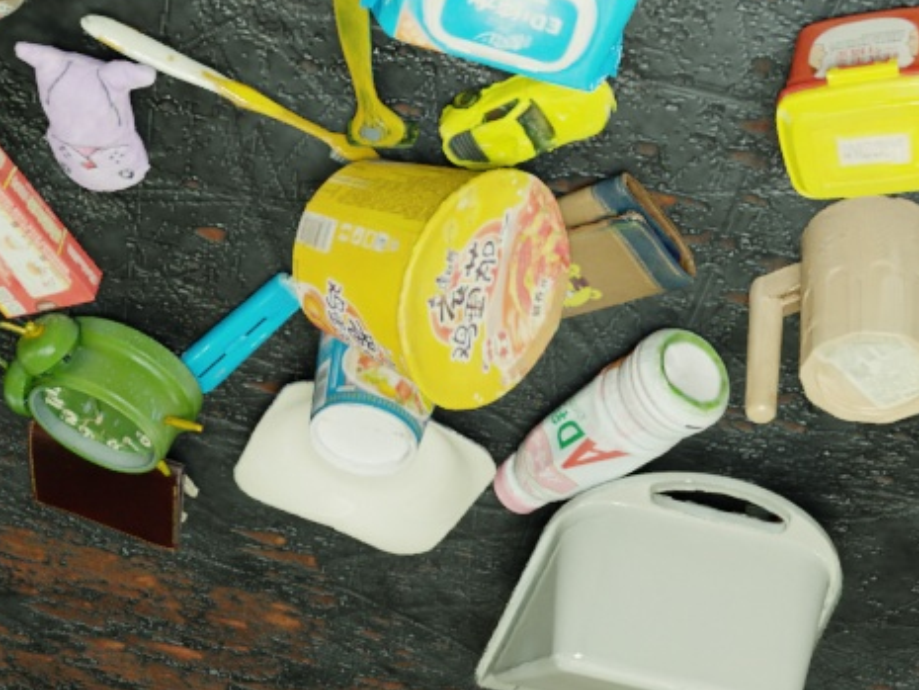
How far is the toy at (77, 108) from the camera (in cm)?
107.5
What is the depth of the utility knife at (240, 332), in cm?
120.7
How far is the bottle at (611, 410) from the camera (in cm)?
119.5
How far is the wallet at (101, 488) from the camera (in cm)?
134.4
